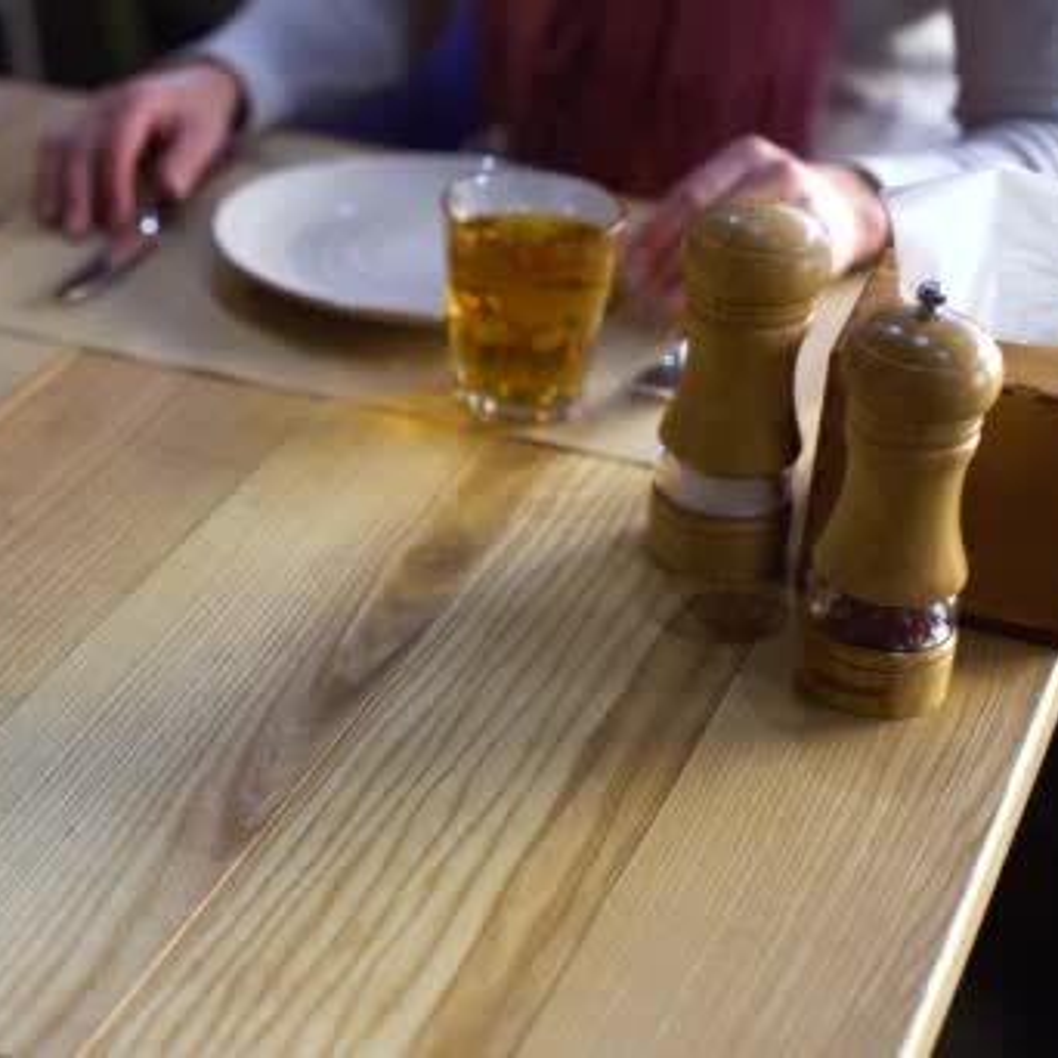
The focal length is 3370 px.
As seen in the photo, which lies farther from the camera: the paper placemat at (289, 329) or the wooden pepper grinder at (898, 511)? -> paper placemat
